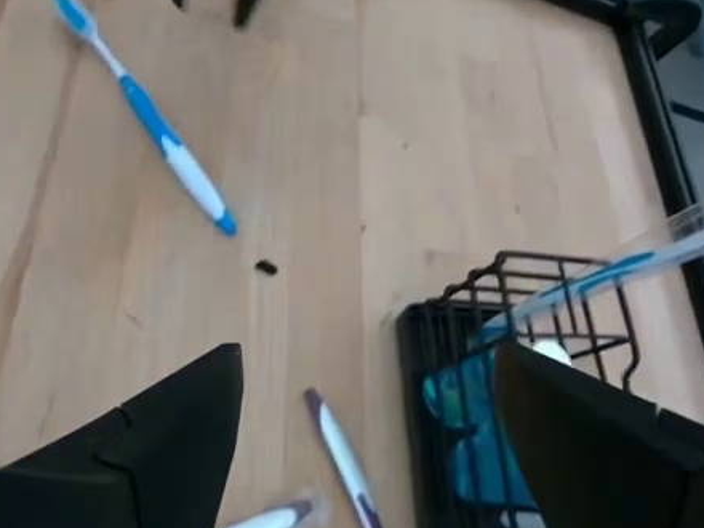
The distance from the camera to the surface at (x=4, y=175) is 264 mm.
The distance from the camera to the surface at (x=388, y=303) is 329 mm.
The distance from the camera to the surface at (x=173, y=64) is 335 mm.
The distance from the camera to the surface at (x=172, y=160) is 300 mm.
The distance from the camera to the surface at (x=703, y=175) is 2112 mm.
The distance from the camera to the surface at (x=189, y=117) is 324 mm.
